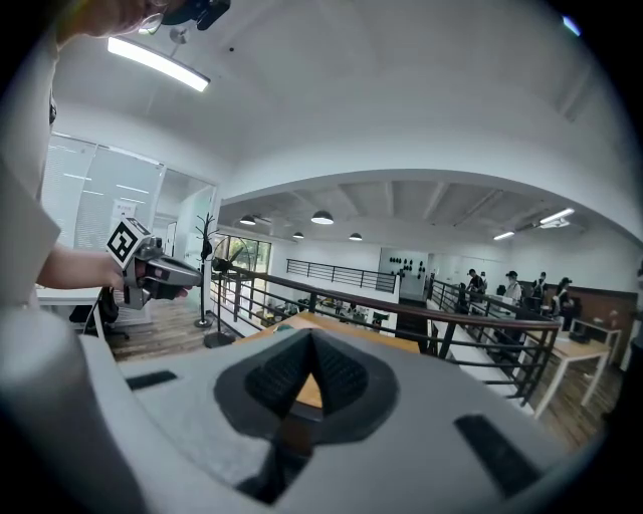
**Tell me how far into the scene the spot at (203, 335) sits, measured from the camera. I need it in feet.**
around 5.6 feet

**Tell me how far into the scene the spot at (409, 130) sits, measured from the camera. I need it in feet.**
around 3.7 feet

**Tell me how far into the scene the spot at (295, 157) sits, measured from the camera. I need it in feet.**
around 5.7 feet

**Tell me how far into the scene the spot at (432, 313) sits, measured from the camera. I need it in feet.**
around 3.3 feet

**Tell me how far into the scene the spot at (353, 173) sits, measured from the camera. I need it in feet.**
around 4.4 feet

